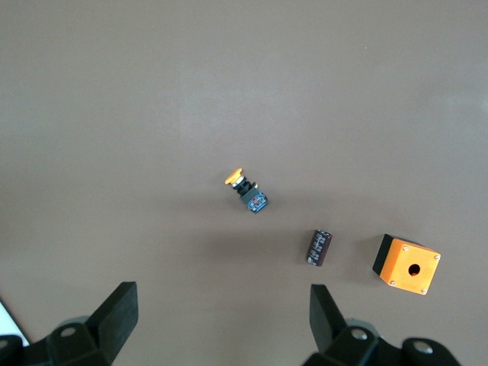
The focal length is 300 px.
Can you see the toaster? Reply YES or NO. NO
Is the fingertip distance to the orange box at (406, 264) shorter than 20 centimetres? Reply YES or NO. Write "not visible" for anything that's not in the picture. NO
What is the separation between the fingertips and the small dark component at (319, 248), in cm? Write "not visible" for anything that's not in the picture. 39.8 centimetres.
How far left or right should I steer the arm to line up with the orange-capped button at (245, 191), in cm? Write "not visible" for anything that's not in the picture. About 1.4 centimetres to the right.
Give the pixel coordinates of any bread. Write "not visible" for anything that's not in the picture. not visible
